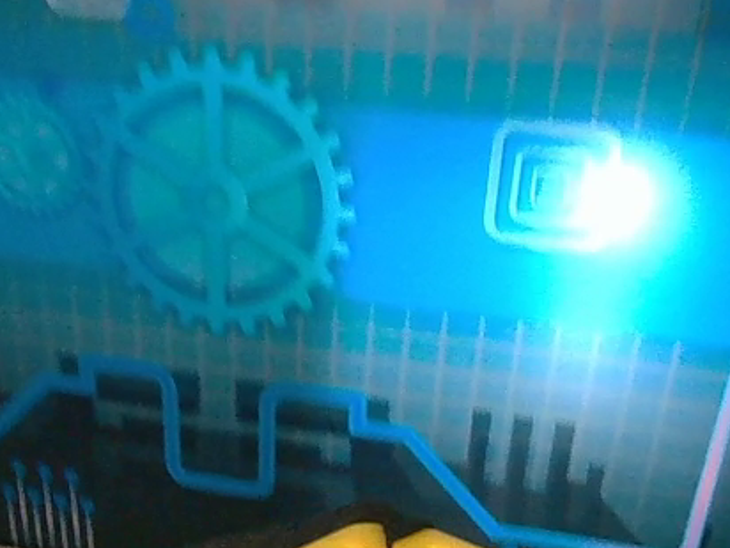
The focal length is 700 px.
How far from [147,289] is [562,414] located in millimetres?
456

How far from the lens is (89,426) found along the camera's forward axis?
822 mm

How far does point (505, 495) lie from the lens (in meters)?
0.738

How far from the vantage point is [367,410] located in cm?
74.2

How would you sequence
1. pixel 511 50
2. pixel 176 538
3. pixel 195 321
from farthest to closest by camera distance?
pixel 176 538 → pixel 195 321 → pixel 511 50

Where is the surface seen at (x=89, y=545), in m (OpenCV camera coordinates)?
(-0.352, 0.346, 0.876)

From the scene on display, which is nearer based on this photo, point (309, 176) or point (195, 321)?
point (309, 176)

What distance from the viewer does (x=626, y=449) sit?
2.278 ft

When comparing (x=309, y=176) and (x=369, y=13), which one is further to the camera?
(x=309, y=176)

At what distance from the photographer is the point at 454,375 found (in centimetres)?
70.9

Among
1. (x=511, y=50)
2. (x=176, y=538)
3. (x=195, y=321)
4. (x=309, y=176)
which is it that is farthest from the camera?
(x=176, y=538)

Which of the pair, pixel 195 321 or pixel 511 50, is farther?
pixel 195 321

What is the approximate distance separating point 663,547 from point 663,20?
0.526 metres

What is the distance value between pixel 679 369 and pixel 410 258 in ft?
0.926

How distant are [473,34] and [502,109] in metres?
0.068

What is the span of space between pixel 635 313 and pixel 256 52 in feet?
1.417

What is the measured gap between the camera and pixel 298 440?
77.1 centimetres

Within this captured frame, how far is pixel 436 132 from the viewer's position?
0.641m

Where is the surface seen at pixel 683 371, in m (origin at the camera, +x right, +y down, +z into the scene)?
(0.308, 0.094, 0.658)

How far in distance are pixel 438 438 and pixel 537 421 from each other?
106 millimetres

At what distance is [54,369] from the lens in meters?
0.808

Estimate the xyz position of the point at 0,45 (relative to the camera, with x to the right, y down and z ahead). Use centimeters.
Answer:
(-36.1, -22.6, 70.0)

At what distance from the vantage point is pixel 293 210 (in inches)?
27.29
